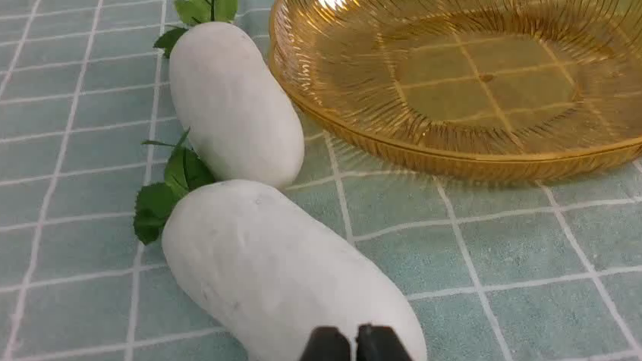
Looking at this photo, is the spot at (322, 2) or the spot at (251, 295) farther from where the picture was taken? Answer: spot at (322, 2)
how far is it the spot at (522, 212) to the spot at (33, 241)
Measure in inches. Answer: 8.8
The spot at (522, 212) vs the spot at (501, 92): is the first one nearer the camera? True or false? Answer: True
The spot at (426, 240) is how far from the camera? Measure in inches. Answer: 11.7
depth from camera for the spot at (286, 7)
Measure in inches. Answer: 16.0
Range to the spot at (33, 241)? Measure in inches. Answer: 12.6
